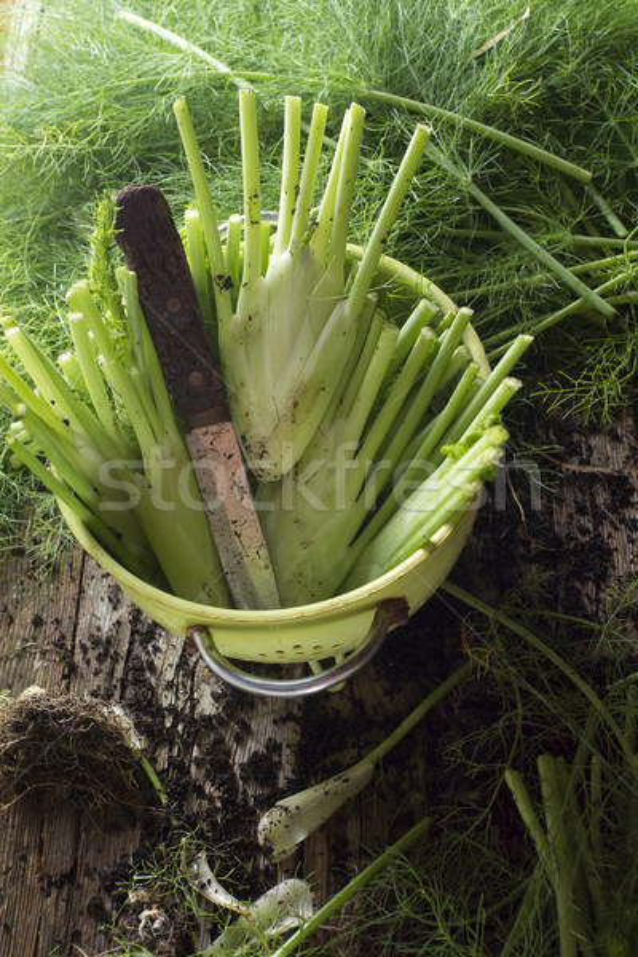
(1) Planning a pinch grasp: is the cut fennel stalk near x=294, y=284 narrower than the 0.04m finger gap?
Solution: No.
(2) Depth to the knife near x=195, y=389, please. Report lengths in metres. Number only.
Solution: 0.669
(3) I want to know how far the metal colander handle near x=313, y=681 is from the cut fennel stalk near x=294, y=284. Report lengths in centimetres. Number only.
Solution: 20.8
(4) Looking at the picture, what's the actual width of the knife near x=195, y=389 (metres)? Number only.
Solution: 0.026
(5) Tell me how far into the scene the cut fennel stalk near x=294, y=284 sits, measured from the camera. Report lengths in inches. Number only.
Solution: 26.8
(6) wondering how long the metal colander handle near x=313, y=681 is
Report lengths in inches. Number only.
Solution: 3.7
